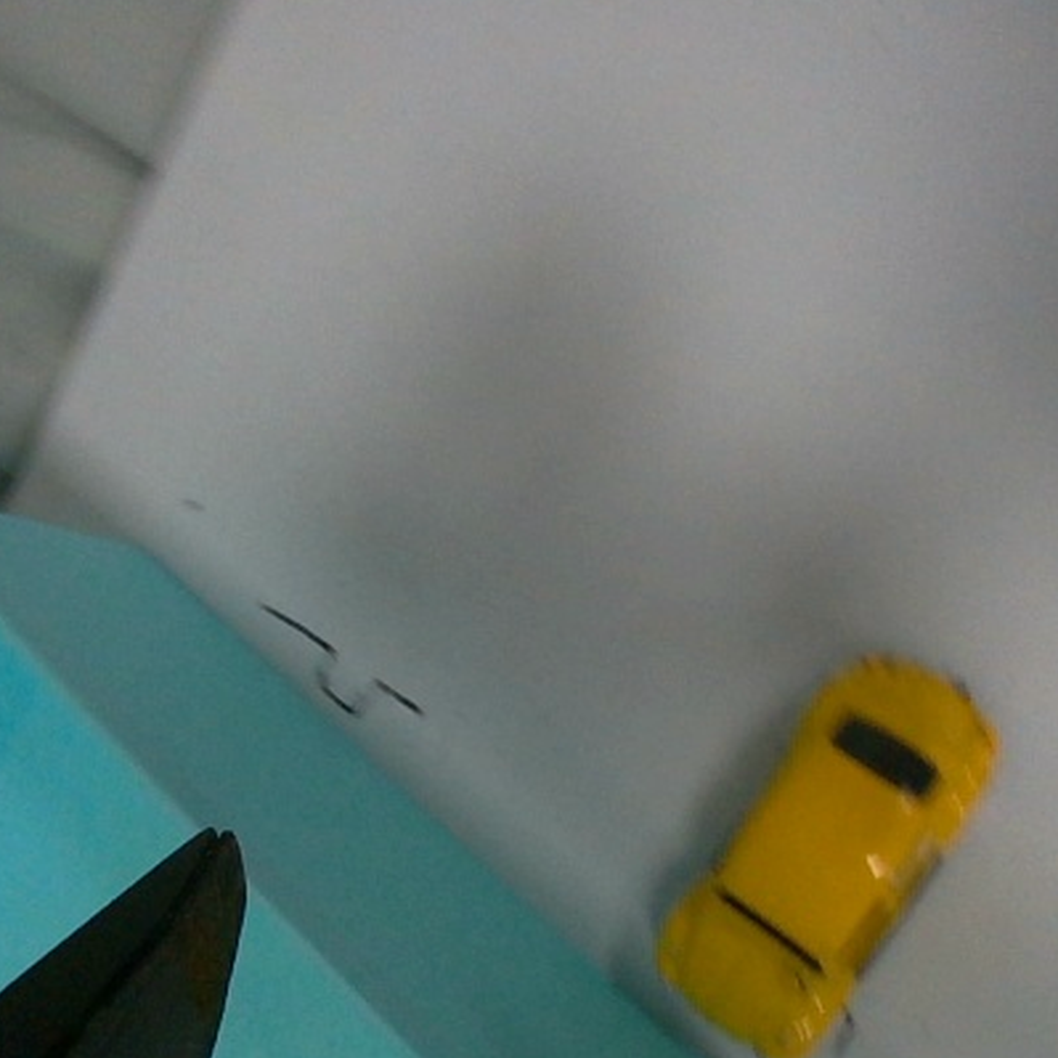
* **the toy seen at [836, 852] measured length (m):** 0.10
* **width of the toy seen at [836, 852] in scene (m):** 0.04
* **the toy seen at [836, 852] distance from viewpoint (m):** 0.24
